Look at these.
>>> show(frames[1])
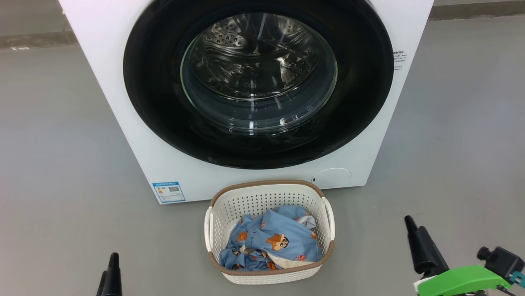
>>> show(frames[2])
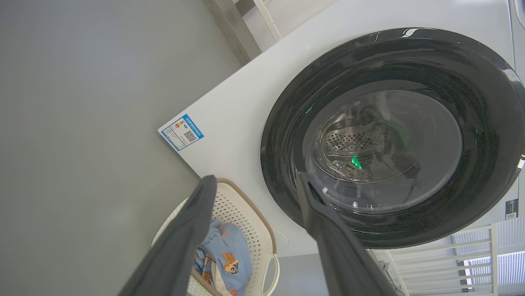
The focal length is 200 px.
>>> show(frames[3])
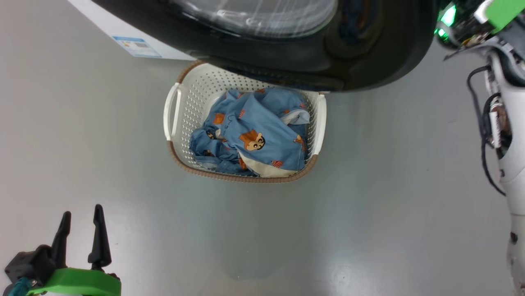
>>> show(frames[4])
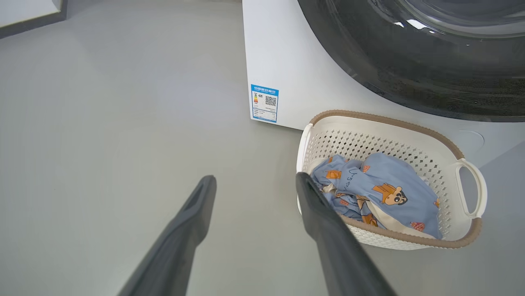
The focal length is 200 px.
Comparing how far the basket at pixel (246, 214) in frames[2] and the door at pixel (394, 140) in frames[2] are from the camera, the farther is the basket.
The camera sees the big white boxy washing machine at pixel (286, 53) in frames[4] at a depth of 35cm.
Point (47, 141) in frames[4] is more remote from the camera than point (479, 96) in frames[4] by 24cm.
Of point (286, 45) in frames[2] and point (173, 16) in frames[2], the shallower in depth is point (286, 45) in frames[2].
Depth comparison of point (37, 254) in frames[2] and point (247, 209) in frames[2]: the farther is point (247, 209) in frames[2].
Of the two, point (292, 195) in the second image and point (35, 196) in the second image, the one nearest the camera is point (35, 196) in the second image.
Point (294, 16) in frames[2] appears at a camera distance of 95cm.
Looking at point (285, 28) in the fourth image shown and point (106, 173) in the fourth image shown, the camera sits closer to point (285, 28) in the fourth image shown.
